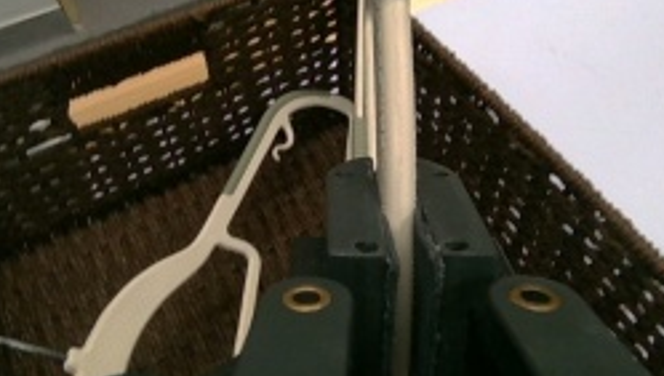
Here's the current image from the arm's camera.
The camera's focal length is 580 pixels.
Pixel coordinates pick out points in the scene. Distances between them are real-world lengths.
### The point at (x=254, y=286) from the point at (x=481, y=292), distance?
That's roughly 23.1cm.

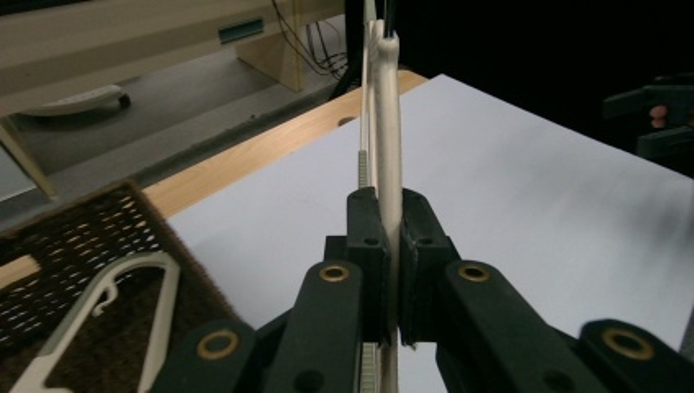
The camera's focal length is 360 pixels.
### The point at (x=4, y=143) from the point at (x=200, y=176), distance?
That's roughly 104.5cm.

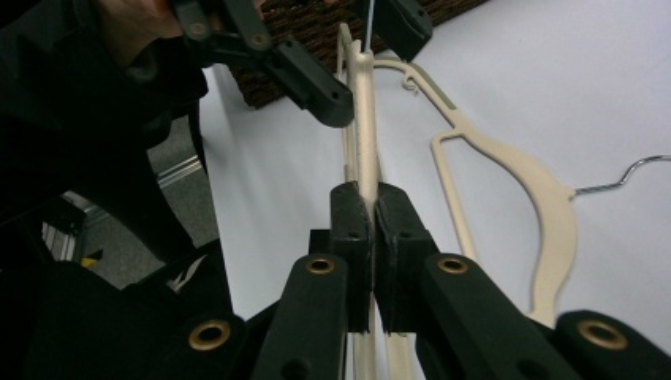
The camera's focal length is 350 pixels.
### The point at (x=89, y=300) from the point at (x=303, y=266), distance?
That's roughly 32.2cm.

